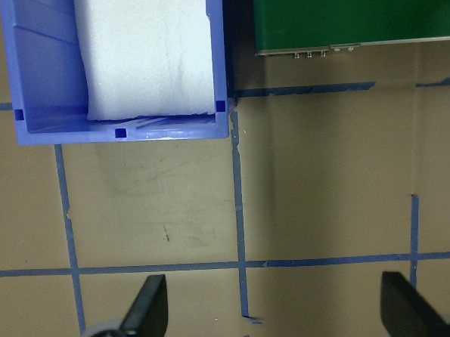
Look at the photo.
lateral correction for the foam seen at (144, 23) - left
forward reach from fingertips to the foam seen at (144, 23) - 27.7 centimetres
